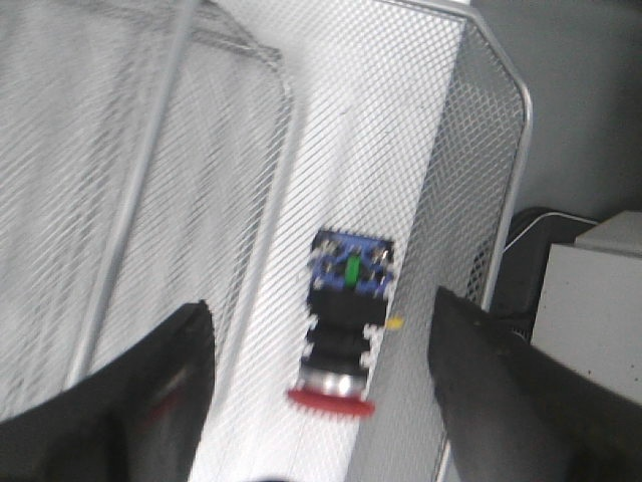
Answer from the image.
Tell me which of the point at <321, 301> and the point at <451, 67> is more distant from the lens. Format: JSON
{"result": "point at <451, 67>"}
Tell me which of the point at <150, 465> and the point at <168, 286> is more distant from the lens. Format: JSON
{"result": "point at <168, 286>"}
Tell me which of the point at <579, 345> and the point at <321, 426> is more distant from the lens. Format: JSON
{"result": "point at <579, 345>"}
